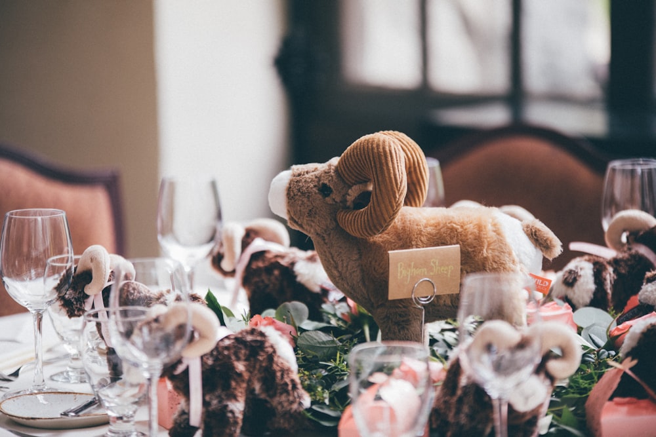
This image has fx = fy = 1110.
- Next: overall length of the wine glass stem at pixel column 38, row 350. Give it in feet. Number only.
= 0.3
- Next: overall length of the bighorn sheep plush toy at pixel column 393, row 221. Give it in feet. Number only.
= 1.1
- Next: overall length of the cream place card at pixel column 423, row 269. Give it in feet. Number only.
= 0.3
- How far is the cream place card at pixel column 423, row 269 from where the picture was taken in feet? Number only.
= 4.2
- I'd like the distance from the camera to the wine glass at pixel column 63, row 320. Give it in feet. Number only.
= 4.6
